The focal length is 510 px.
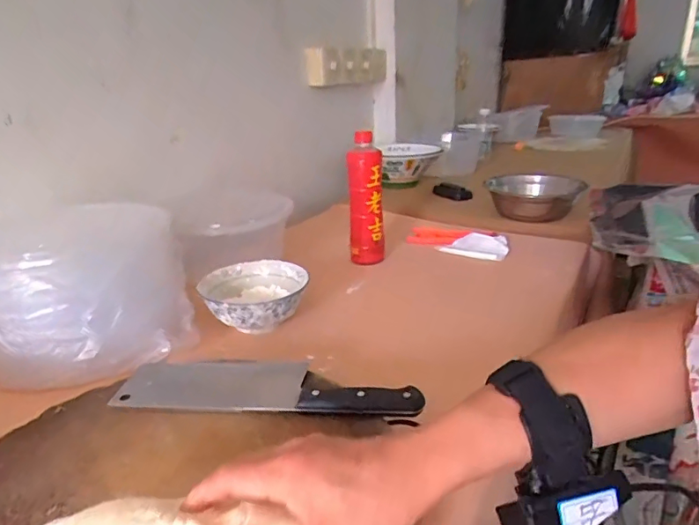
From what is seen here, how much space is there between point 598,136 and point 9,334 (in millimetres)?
2207

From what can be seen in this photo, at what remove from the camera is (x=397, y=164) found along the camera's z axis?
1.313 metres

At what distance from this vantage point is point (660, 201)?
3.498ft

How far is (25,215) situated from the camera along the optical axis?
0.720 m

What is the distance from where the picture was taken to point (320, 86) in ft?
4.082

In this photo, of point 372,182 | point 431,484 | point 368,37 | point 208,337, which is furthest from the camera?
point 368,37

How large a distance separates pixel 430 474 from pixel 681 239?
757mm

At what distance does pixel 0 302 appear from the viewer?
0.545 m

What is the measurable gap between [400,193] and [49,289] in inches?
35.47

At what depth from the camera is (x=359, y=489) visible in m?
0.269

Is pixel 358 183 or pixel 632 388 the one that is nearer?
pixel 632 388

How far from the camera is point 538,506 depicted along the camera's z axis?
289mm

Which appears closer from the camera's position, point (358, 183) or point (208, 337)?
point (208, 337)

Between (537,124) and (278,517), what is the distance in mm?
2242

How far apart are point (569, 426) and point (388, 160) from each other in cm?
109.6

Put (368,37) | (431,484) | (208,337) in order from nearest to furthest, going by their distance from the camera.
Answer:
(431,484), (208,337), (368,37)

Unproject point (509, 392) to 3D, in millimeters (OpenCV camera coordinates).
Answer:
(93, 76, 298)

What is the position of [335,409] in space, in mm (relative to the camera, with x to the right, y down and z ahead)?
(-12, 130, 451)

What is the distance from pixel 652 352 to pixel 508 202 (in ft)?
2.559

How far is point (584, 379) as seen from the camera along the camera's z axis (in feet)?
0.994

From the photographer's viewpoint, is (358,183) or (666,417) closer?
(666,417)

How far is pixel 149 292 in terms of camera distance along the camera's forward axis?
0.626 meters

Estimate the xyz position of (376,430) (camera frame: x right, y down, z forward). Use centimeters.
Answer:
(2.3, 14.3, 43.3)
